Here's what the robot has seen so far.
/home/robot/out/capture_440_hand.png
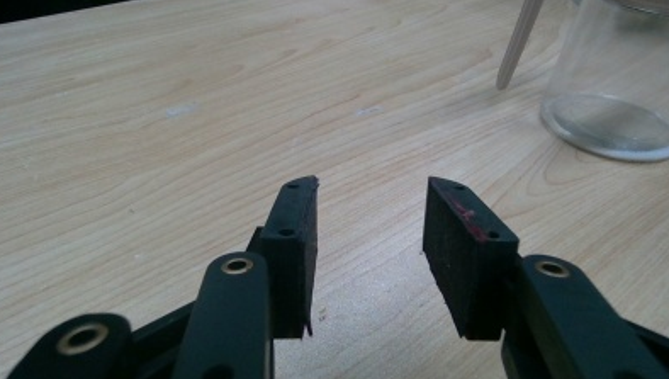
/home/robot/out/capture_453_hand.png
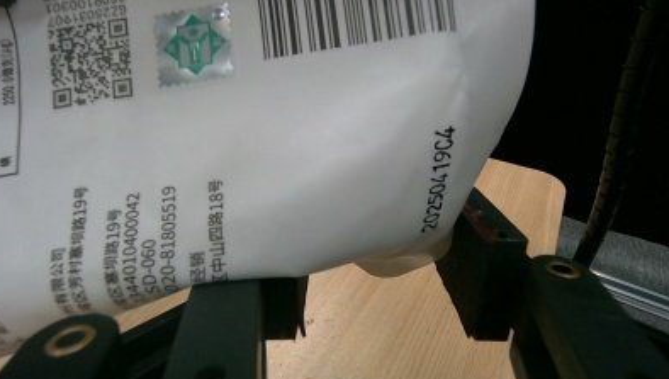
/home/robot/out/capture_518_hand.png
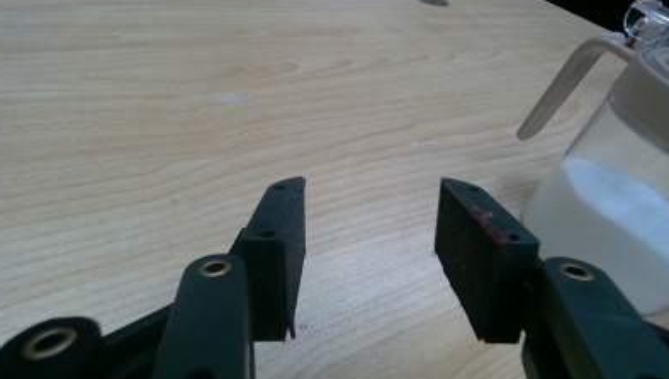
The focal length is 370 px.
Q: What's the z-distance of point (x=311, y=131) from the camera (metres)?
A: 0.229 m
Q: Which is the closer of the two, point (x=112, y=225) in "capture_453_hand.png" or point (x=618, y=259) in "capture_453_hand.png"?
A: point (x=112, y=225) in "capture_453_hand.png"
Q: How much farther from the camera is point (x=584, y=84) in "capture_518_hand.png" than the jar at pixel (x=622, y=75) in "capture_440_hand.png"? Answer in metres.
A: 0.184 m
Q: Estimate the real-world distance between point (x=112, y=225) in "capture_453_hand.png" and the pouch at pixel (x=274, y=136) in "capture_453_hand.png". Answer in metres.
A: 0.028 m
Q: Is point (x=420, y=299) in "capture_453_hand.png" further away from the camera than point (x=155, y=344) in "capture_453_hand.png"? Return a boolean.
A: true
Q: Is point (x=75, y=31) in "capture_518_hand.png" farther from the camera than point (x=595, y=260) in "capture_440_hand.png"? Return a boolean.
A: true
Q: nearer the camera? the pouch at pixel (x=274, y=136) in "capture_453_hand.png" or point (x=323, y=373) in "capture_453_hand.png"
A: the pouch at pixel (x=274, y=136) in "capture_453_hand.png"
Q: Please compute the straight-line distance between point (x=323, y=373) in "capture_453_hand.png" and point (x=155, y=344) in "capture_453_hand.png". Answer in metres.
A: 0.141 m
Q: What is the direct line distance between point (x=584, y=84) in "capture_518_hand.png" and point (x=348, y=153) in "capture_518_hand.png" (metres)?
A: 0.292 m
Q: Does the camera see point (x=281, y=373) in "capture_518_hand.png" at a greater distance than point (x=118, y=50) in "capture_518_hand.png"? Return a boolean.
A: false
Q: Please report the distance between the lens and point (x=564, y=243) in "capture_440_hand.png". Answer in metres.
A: 0.163 m
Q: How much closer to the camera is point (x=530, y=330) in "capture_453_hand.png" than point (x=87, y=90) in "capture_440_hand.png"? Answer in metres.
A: 0.204 m
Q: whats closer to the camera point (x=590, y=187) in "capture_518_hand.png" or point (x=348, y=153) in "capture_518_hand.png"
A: point (x=590, y=187) in "capture_518_hand.png"
